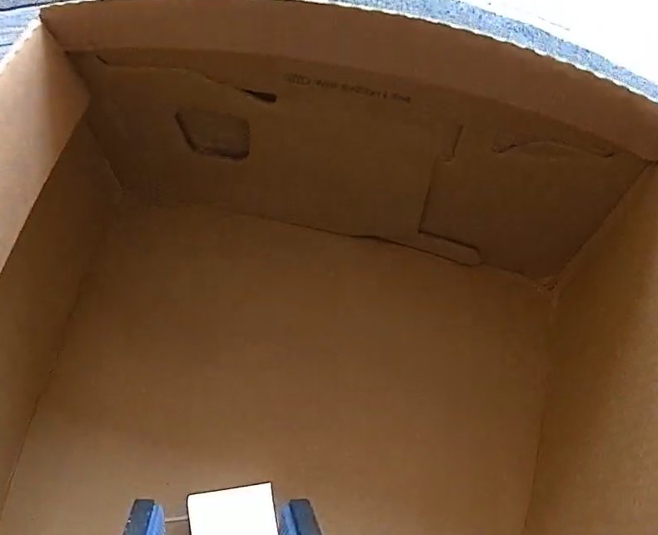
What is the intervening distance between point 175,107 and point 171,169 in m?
0.04

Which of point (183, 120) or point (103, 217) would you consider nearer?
point (183, 120)

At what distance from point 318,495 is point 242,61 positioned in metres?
0.16

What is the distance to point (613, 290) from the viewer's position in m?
0.17

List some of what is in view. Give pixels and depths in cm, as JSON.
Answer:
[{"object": "charger", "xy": [234, 527], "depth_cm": 15.0}]

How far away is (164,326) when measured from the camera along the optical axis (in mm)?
208

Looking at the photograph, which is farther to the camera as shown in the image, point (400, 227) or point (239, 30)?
point (400, 227)

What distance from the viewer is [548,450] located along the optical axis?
0.18m

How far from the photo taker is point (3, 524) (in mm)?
163

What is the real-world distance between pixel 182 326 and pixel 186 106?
9.1 cm

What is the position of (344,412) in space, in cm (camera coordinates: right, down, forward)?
(0.7, 5.6, 19.5)

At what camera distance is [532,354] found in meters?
0.21

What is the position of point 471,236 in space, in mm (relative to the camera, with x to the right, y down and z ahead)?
(61, -15, 216)

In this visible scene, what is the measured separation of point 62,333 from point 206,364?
67 mm

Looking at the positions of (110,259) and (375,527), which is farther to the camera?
(110,259)

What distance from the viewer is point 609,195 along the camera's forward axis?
0.17 meters

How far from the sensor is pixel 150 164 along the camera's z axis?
21.8cm

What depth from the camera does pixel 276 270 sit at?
223mm
